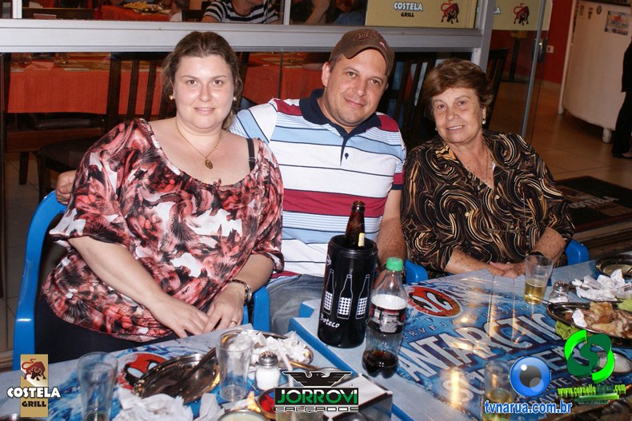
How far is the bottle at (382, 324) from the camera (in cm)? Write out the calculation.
Edge pixels: (394, 257), (376, 376)
Actual size ≈ 22.2 cm
Size in the image = √((394 − 376)² + (376 − 257)²) = 120 px
Focal length ≈ 740 px
Depth = focal length × actual size ÷ size in the image = 740 × 22.2 ÷ 120 = 136.9 cm
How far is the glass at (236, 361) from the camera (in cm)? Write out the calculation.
Edge pixels: (236, 330), (235, 401)
Actual size ≈ 12.6 cm
Size in the image = √((236 − 235)² + (401 − 330)²) = 71 px
Depth = focal length × actual size ÷ size in the image = 740 × 12.6 ÷ 71 = 131.3 cm
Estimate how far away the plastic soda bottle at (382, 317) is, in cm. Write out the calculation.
Edge pixels: (395, 257), (378, 376)
Actual size ≈ 21.9 cm
Size in the image = √((395 − 378)² + (376 − 257)²) = 120 px
Depth = focal length × actual size ÷ size in the image = 740 × 21.9 ÷ 120 = 135.0 cm
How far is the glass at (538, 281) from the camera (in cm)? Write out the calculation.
Edge pixels: (539, 253), (536, 303)
Actual size ≈ 11.9 cm
Size in the image = √((539 − 536)² + (303 − 253)²) = 50 px
Depth = focal length × actual size ÷ size in the image = 740 × 11.9 ÷ 50 = 176.1 cm
